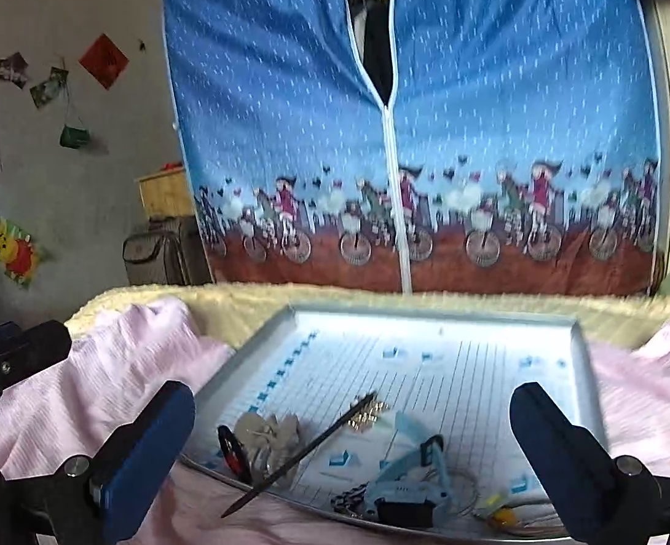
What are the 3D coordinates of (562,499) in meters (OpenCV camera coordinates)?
(0.052, 0.053, 0.064)

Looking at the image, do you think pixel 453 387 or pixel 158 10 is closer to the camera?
pixel 453 387

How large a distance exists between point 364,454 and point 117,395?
0.918 ft

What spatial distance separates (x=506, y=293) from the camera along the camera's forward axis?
0.99 m

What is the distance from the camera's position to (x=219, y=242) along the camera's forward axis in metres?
1.32

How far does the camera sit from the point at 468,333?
40.0cm

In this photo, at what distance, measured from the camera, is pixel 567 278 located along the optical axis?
2.992 ft

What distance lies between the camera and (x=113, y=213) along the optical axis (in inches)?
84.40

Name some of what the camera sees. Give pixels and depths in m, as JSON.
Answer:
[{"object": "tray", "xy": [481, 322], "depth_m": 0.394}, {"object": "jewelry", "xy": [271, 439], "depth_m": 0.270}]

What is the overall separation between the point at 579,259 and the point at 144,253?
4.889ft

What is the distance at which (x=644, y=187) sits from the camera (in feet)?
2.52

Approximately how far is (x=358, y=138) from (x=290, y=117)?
22.3 centimetres

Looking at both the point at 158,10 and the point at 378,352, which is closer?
the point at 378,352

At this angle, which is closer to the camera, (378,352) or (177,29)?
(378,352)

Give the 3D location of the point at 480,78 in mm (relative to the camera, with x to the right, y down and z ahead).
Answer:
(364, -497, 821)

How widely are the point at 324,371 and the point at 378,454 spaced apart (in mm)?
129

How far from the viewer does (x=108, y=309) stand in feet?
2.14

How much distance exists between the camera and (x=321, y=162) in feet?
3.46
